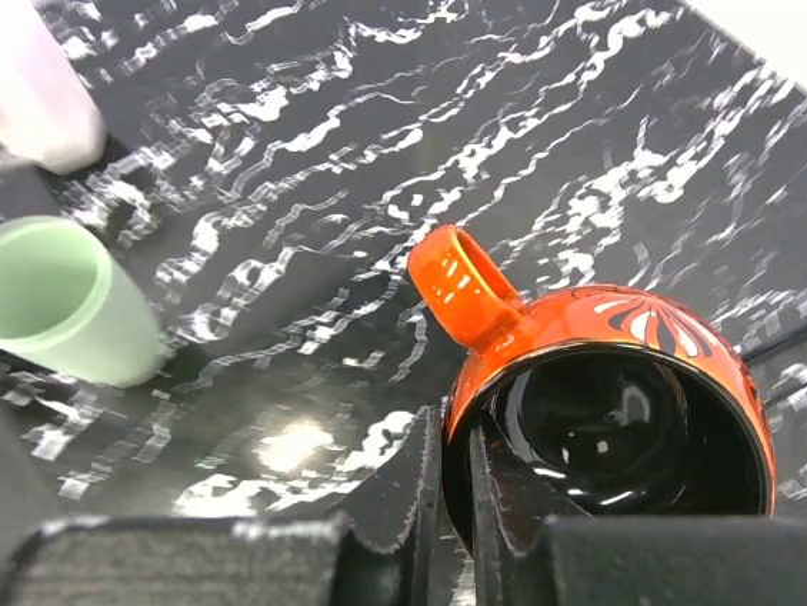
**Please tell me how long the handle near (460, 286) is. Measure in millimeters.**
27 mm

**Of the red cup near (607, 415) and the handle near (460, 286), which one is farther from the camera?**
The red cup

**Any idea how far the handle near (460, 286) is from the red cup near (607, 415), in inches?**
2.5 in

